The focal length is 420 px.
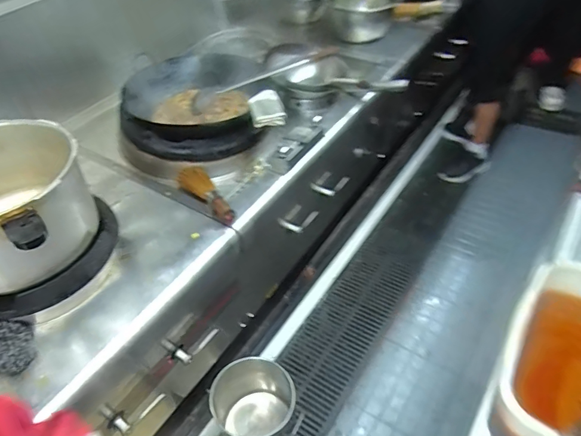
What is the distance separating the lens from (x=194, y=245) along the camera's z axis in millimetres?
963

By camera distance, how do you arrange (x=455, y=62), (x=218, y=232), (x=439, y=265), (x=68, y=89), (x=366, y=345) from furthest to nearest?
(x=455, y=62) → (x=439, y=265) → (x=366, y=345) → (x=68, y=89) → (x=218, y=232)

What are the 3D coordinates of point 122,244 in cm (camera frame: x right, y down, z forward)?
(-40.2, 6.4, 97.8)

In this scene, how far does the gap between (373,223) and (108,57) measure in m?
1.449

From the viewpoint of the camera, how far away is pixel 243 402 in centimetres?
149.3

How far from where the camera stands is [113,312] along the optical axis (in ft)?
2.756

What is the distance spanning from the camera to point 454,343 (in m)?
1.696

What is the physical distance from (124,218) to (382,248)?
1335 mm

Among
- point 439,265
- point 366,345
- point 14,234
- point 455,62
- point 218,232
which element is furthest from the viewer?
point 455,62

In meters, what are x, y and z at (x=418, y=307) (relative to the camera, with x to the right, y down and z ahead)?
(0.538, 0.383, 1.855)

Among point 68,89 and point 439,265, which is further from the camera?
point 439,265

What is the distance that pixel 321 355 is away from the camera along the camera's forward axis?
1671 millimetres

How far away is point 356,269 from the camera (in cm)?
197.0

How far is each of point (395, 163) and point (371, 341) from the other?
3.233ft

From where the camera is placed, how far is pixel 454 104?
8.994ft

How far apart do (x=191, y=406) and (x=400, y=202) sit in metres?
1.498

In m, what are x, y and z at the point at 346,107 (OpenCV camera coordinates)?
(0.177, -0.362, 1.442)

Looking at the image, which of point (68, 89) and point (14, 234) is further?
point (68, 89)

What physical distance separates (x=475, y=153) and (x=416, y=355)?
4.513 feet

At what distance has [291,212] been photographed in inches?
52.23

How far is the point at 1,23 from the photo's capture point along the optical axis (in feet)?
3.569

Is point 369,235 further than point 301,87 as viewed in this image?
Yes

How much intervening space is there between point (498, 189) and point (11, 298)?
7.651 feet
